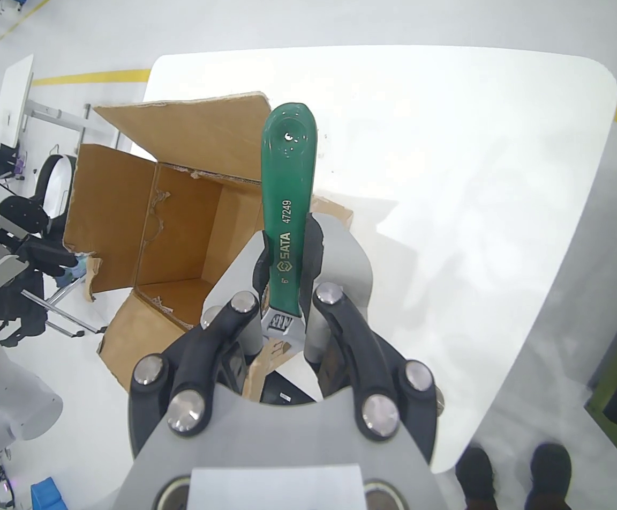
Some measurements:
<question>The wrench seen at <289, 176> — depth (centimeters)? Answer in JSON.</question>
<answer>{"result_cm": 9.8}</answer>
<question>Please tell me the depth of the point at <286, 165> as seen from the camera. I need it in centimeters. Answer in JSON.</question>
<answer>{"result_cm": 9.5}</answer>
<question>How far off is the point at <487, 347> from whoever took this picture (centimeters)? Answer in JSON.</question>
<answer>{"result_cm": 34.2}</answer>
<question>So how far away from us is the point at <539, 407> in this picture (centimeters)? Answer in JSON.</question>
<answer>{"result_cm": 79.5}</answer>
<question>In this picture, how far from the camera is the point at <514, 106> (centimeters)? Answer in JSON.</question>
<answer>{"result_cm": 31.3}</answer>
